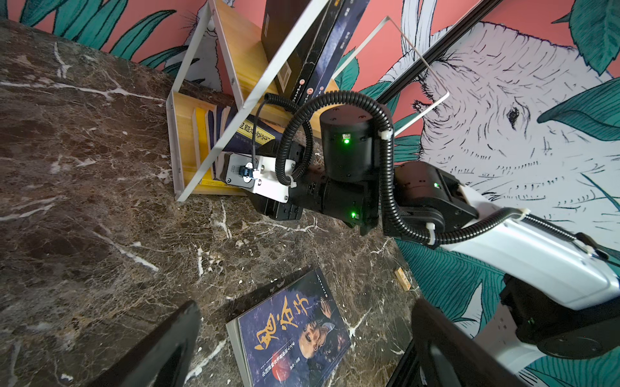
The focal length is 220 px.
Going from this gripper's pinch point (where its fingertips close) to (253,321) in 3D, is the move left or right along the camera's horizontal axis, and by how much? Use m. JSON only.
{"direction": "left", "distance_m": 0.069}

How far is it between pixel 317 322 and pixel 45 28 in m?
0.636

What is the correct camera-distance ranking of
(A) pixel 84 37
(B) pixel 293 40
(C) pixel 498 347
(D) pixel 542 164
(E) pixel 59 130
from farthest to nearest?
(D) pixel 542 164, (A) pixel 84 37, (C) pixel 498 347, (E) pixel 59 130, (B) pixel 293 40

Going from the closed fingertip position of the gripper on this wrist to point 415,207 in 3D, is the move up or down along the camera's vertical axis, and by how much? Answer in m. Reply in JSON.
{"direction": "up", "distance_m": 0.032}

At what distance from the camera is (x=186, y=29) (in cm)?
42.7

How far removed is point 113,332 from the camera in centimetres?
23.2

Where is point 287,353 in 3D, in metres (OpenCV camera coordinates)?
(-0.024, 0.234, 0.325)

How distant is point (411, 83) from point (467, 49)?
7.05 inches

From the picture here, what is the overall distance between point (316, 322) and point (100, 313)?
0.993ft

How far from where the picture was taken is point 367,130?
0.641ft

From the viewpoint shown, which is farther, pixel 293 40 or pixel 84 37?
pixel 84 37

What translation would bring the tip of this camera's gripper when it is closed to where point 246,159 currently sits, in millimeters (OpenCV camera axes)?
(-60, -78, 139)

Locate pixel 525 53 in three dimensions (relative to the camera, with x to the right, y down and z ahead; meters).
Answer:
(0.641, -0.359, 0.624)

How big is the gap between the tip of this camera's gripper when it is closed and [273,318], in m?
0.277

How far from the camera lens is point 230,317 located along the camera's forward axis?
0.315 metres

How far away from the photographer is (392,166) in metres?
0.202

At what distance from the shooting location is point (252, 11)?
0.453m

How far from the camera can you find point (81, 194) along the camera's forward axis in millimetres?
272

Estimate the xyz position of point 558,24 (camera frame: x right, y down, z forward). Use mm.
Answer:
(687, -407, 585)

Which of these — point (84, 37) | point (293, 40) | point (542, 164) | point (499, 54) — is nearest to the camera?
point (293, 40)

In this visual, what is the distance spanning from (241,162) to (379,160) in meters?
0.139

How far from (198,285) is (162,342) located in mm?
271

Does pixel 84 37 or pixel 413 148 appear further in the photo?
pixel 413 148

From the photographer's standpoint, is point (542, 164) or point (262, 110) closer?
point (262, 110)

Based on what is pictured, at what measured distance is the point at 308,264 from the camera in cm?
46.3

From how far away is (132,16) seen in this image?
37.6 cm

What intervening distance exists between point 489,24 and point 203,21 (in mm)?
849
